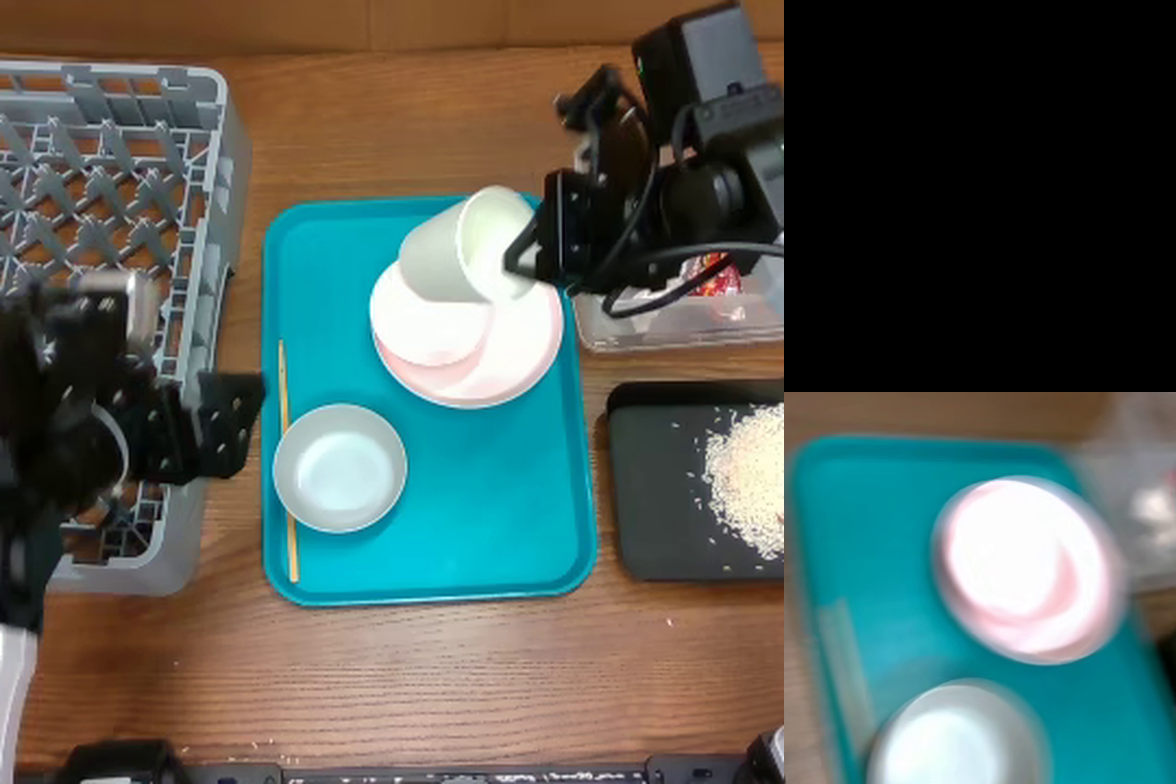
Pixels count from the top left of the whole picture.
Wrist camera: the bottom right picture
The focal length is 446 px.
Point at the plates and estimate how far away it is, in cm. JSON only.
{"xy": [1022, 564], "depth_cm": 42.7}
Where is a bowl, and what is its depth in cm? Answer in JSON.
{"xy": [960, 761], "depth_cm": 34.3}
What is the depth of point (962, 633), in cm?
38.6
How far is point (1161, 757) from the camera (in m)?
0.427
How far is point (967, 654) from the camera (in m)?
0.382
